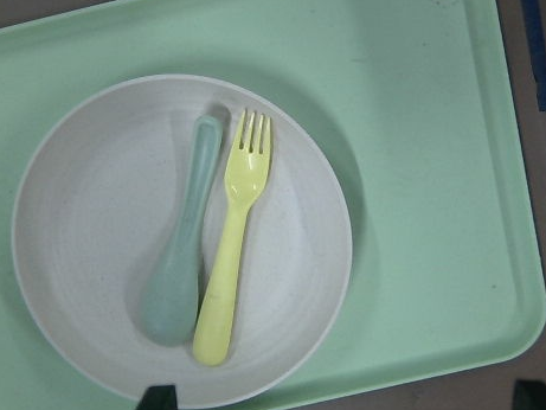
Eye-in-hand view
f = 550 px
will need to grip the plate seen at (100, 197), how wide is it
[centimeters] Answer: 20.1
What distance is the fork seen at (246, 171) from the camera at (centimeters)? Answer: 31.9
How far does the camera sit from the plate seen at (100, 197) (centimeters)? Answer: 32.5
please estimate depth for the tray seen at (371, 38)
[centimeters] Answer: 31.9
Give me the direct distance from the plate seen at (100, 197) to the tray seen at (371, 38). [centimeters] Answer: 18.4
